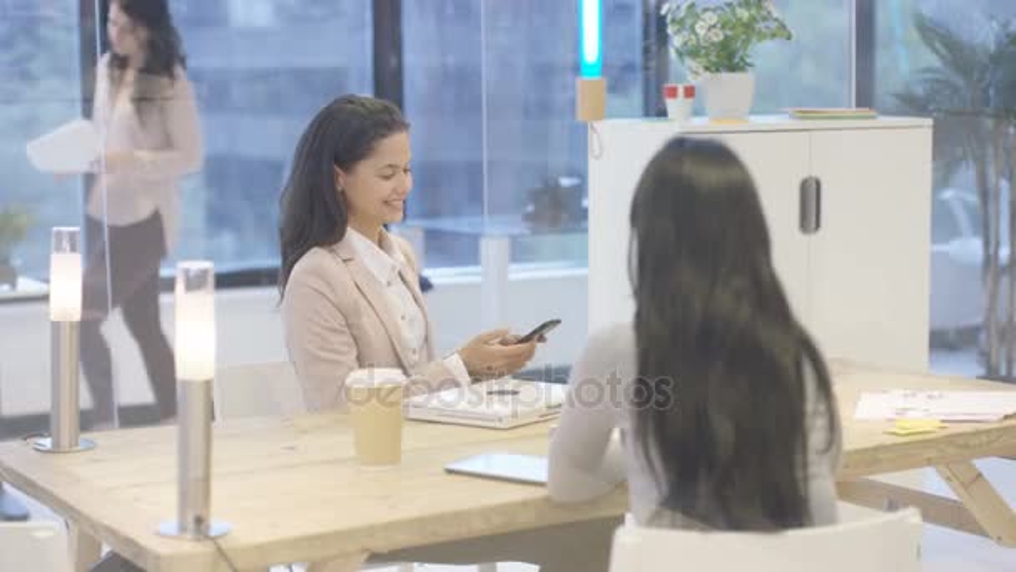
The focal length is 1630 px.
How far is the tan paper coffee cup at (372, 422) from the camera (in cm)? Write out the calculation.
Edges: (376, 367), (376, 465)
Physical size ≈ 15.7 cm
Size in the image = 465 - 367 = 98 px
Distance = focal length · physical size / size in the image = 1630 · 15.7 / 98 = 261.1 cm
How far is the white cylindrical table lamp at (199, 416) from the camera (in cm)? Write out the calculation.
Edges: (195, 260), (194, 538)
Physical size ≈ 37.6 cm
Size in the image = √((195 - 194)² + (538 - 260)²) = 278 px
Distance = focal length · physical size / size in the image = 1630 · 37.6 / 278 = 220.5 cm
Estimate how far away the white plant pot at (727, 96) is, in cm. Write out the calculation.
Edges: (699, 84), (754, 84)
Physical size ≈ 16.1 cm
Size in the image = 754 - 699 = 55 px
Distance = focal length · physical size / size in the image = 1630 · 16.1 / 55 = 477.1 cm
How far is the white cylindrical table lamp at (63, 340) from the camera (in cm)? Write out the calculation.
Edges: (63, 226), (63, 452)
Physical size ≈ 38.5 cm
Size in the image = 452 - 226 = 226 px
Distance = focal length · physical size / size in the image = 1630 · 38.5 / 226 = 277.7 cm
